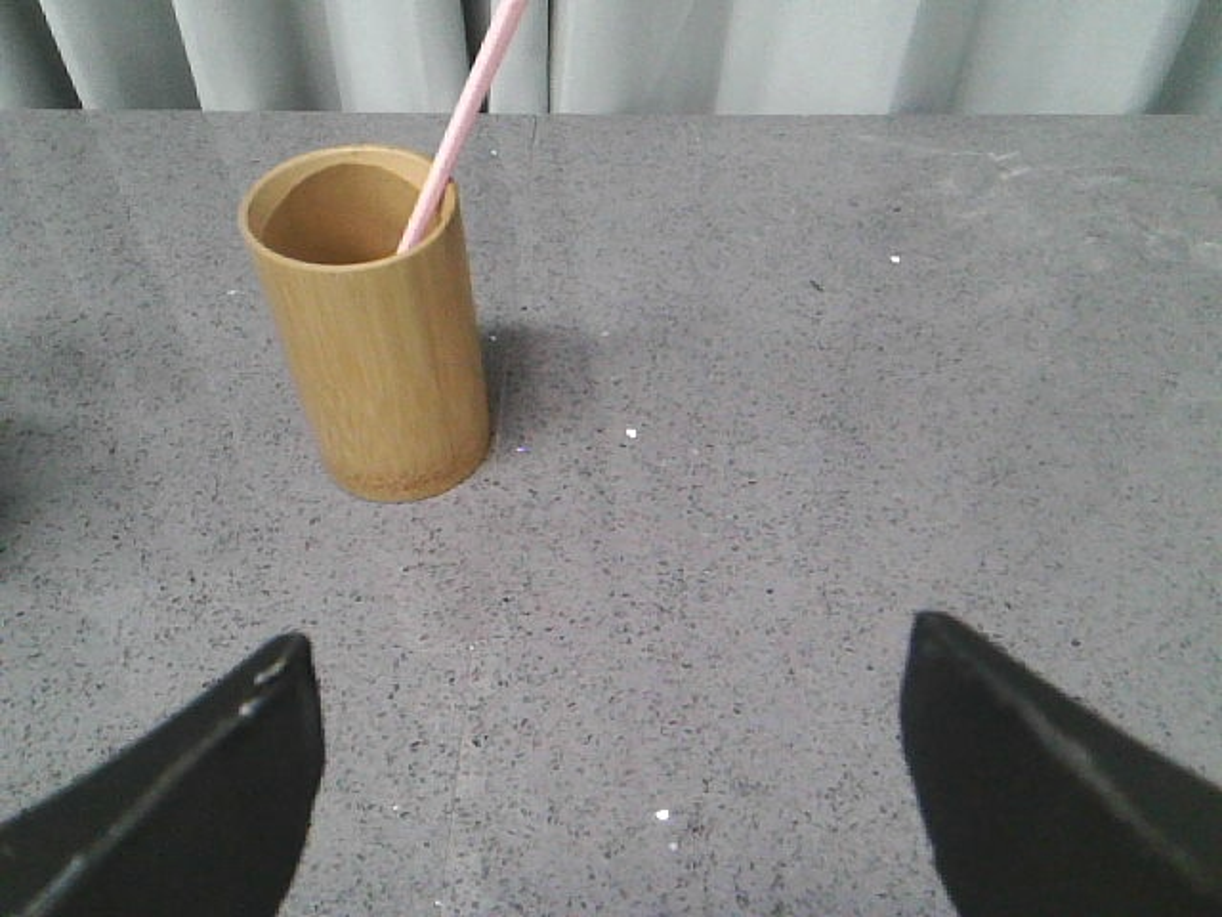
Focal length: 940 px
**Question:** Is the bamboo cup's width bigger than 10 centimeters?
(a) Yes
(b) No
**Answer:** b

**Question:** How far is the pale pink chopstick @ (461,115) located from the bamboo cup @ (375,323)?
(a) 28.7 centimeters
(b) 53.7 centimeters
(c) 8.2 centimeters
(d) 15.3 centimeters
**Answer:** c

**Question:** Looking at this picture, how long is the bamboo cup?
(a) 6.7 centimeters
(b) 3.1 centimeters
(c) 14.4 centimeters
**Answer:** c

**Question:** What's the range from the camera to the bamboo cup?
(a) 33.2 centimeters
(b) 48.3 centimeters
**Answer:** a

